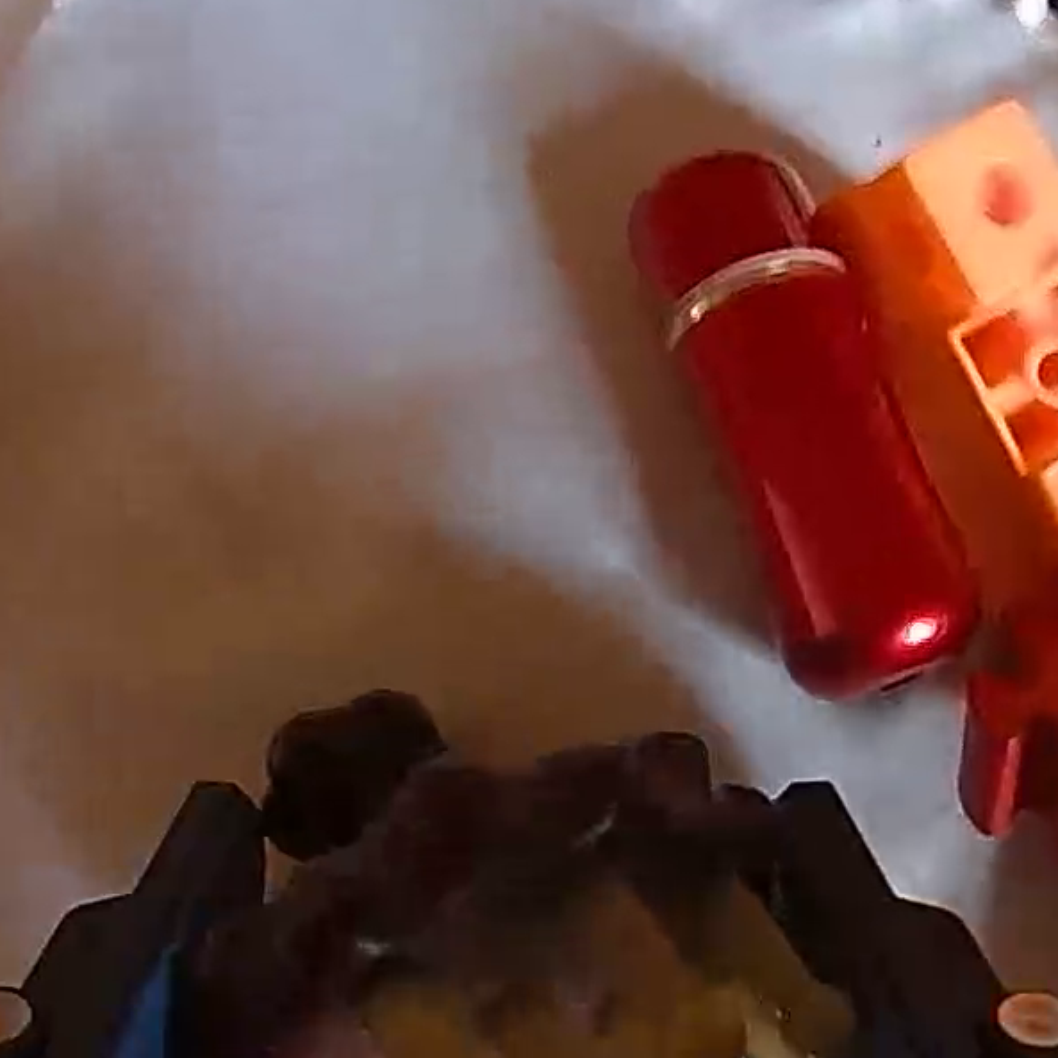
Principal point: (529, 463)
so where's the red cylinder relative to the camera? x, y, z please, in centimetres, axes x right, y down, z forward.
(4.1, 1.0, 11.8)
